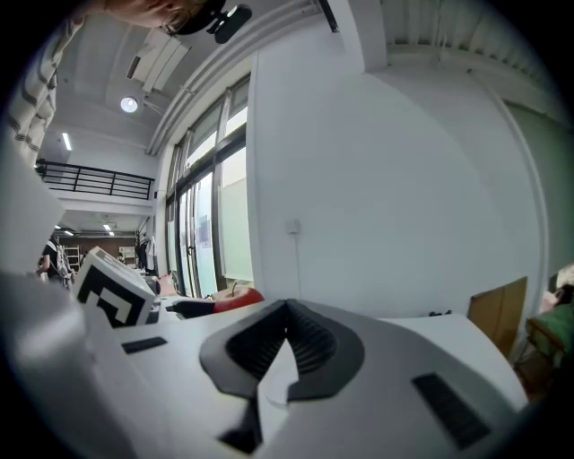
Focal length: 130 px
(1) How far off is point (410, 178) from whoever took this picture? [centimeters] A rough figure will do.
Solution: Its depth is about 54 cm.
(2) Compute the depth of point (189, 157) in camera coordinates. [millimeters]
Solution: That's 2416 mm.
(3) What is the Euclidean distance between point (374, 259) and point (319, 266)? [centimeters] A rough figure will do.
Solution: I'd say 30 cm.
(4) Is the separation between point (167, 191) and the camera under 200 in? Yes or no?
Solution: yes
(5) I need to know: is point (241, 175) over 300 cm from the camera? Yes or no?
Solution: no
